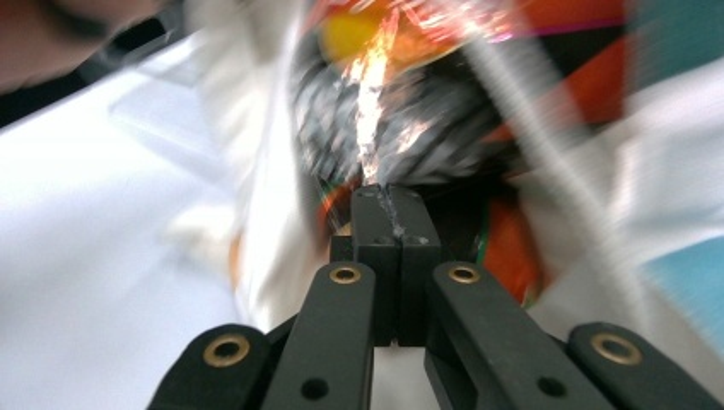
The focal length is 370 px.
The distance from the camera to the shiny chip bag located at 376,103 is 13.3 centimetres.
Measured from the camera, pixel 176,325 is 21.6 centimetres away.
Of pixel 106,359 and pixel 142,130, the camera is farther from pixel 142,130.
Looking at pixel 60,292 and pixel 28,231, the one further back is pixel 28,231.
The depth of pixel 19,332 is 23.7 centimetres.
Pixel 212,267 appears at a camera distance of 24.2 centimetres.
